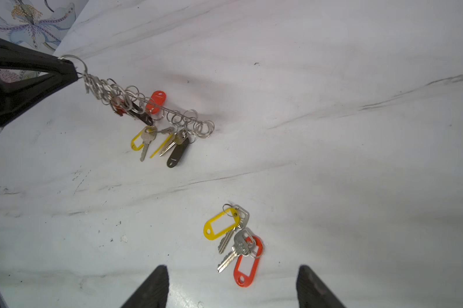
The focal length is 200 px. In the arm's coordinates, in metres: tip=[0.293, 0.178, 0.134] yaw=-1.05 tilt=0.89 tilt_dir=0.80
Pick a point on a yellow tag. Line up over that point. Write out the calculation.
Yellow tag: at (220, 224)
Where the gripper would land: (267, 259)
Error right in the image ≈ -0.052 m
Error up in the image ≈ 0.036 m
Image right, in the arm's axes = (cos(yaw), sin(yaw)) = (cos(-1.05), sin(-1.05)) = (0.498, -0.867)
Image up, in the arm's axes = (-sin(yaw), cos(yaw)) = (0.867, 0.498)
Move = error right × image right + error up × image up = -0.052 × (0.498, -0.867) + 0.036 × (0.867, 0.498) = (0.005, 0.063) m
New position = tip + move = (0.293, 0.178) + (0.005, 0.063) = (0.298, 0.241) m
Distance to move = √(0.005² + 0.063²) = 0.063 m
Already lined up (within 0.02 m)? 0.063 ≥ 0.02, so no
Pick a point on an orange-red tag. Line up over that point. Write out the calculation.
Orange-red tag: at (246, 264)
Where the gripper would land: (267, 259)
Error right in the image ≈ -0.024 m
Error up in the image ≈ -0.005 m
Image right, in the arm's axes = (cos(yaw), sin(yaw)) = (cos(-1.05), sin(-1.05)) = (0.498, -0.867)
Image up, in the arm's axes = (-sin(yaw), cos(yaw)) = (0.867, 0.498)
Move = error right × image right + error up × image up = -0.024 × (0.498, -0.867) + (-0.005) × (0.867, 0.498) = (-0.016, 0.018) m
New position = tip + move = (0.293, 0.178) + (-0.016, 0.018) = (0.277, 0.196) m
Distance to move = √((-0.016)² + 0.018²) = 0.024 m
Already lined up (within 0.02 m)? 0.024 ≥ 0.02, so no
